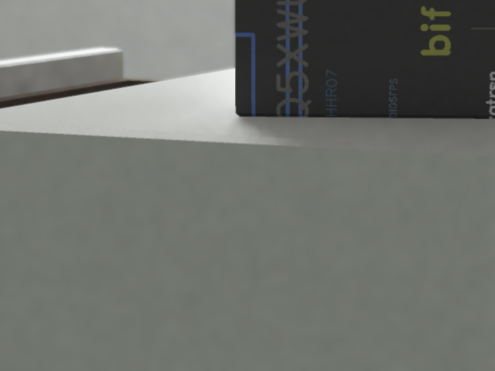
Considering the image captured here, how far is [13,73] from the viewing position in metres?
0.66

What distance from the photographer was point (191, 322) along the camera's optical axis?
1.025ft

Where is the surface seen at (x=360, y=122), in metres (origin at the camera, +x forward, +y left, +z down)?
(0.340, -0.022, -0.013)

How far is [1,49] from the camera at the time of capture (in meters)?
3.28

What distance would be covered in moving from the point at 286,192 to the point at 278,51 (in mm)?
55

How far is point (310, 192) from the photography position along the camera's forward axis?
0.980 feet

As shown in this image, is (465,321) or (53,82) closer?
(465,321)

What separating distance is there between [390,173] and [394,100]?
5.6 centimetres

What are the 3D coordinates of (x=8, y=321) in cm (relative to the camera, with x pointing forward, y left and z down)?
(32.9, 4.6, 2.6)

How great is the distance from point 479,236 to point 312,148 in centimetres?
3.3

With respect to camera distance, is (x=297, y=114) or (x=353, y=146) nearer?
(x=353, y=146)

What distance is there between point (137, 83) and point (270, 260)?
43.2 centimetres

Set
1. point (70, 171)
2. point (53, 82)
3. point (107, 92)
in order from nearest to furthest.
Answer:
point (70, 171) → point (107, 92) → point (53, 82)

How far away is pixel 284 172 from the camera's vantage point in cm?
30.0

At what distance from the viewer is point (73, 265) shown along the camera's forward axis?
322mm

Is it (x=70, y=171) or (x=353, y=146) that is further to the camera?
(x=70, y=171)

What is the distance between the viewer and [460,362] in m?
0.29

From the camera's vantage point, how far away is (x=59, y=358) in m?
0.33

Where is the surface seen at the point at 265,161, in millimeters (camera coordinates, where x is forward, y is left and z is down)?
(302, -3, -4)

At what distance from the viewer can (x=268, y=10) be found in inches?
13.64

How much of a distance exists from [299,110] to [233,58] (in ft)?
9.35

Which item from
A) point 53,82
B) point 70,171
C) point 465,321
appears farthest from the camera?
point 53,82
